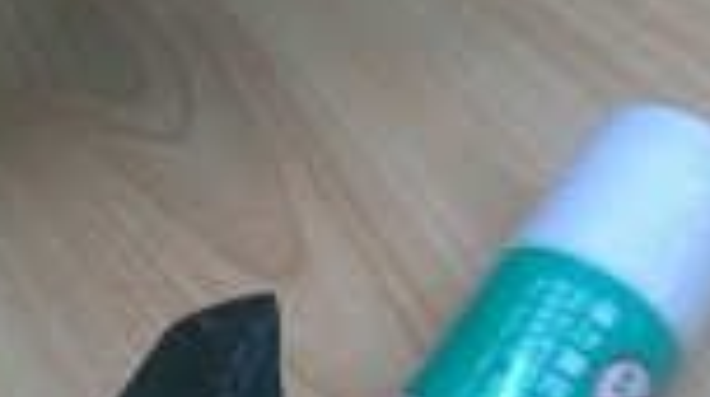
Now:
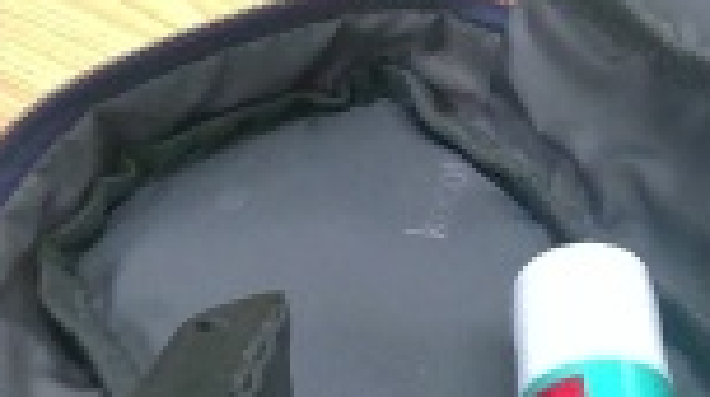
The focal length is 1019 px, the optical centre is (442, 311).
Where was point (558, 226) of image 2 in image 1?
out of view
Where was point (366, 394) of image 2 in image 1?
out of view
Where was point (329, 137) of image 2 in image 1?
out of view
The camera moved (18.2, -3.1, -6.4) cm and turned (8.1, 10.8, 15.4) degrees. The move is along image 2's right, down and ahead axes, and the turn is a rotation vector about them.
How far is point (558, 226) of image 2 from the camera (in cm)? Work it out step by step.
Same point in image 1: out of view, so can't triangulate
Depth by eye ≈ 20.9 cm
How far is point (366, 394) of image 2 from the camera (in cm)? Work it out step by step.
Same point in image 1: out of view, so can't triangulate
Depth by eye ≈ 19.2 cm
